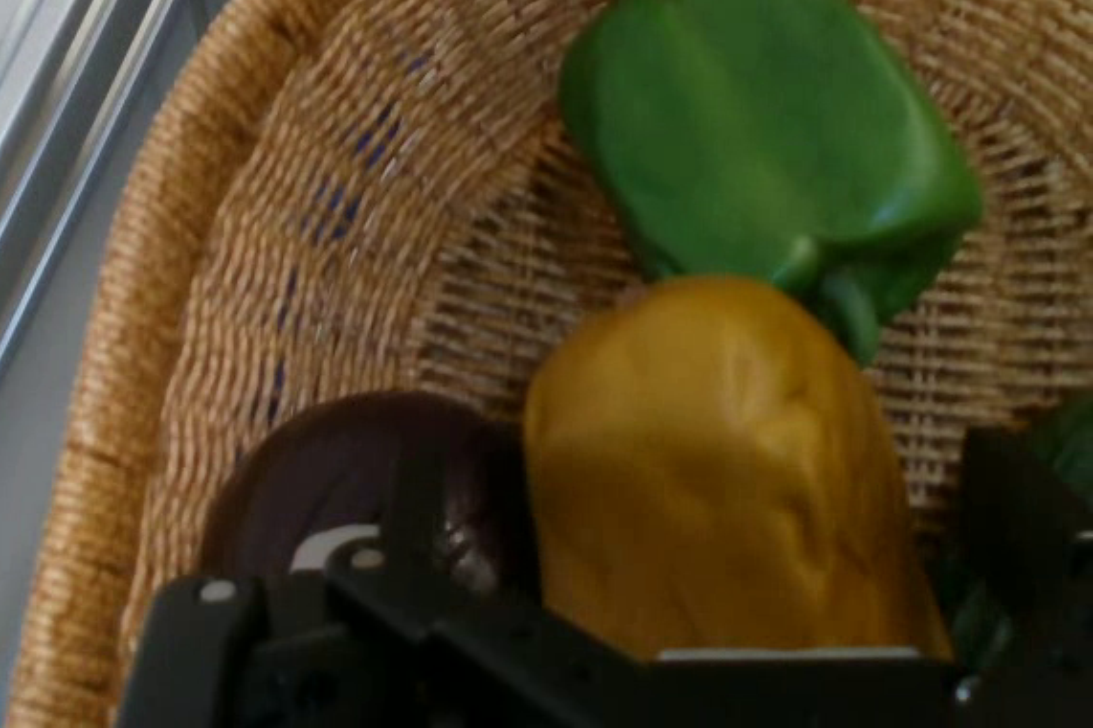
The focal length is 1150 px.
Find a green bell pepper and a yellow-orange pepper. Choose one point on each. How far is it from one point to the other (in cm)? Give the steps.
Green bell pepper: pixel (766, 135), depth ≈ 22.3 cm
Yellow-orange pepper: pixel (709, 443), depth ≈ 17.6 cm
Difference in the image plane ≈ 5.6 cm
Depth difference = 22.3 − 17.6 = 4.7 cm
Straight-line distance = √(difference in the image plane² + depth difference²) = √(5.6² + 4.7²) = 7.3 cm
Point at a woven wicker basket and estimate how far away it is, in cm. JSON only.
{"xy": [156, 250], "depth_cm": 24.1}
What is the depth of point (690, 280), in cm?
19.7
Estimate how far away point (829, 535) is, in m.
0.171
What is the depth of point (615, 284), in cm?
29.2
